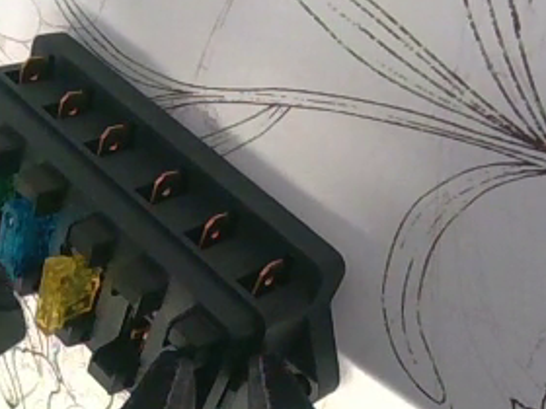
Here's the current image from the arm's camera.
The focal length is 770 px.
Operator: Give me the range from the camera to the point at x=350, y=260. Report lengths in inches.
Robot: 5.9 inches
Operator: In this picture, how far from the camera is the point at x=98, y=310 (inches)?
Robot: 6.2 inches
Operator: Let me know the depth of the point at x=506, y=88. Report lengths in inches.
Robot: 4.8 inches
